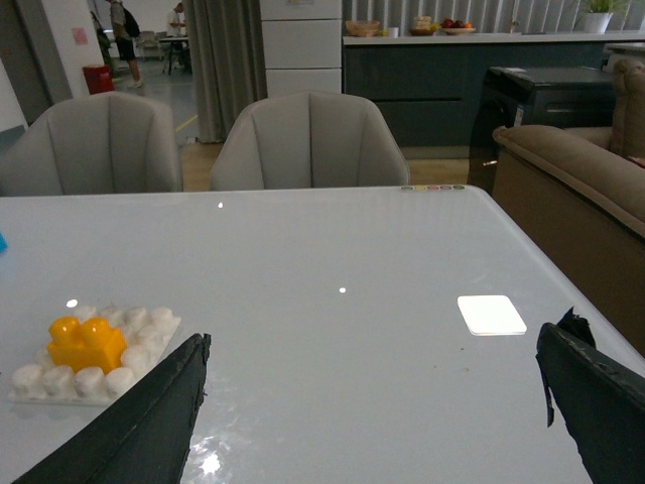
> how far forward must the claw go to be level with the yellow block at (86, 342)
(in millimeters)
214 millimeters.
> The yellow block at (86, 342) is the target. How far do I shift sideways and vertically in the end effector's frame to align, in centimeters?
24.1 centimeters left, 20.7 centimeters down.
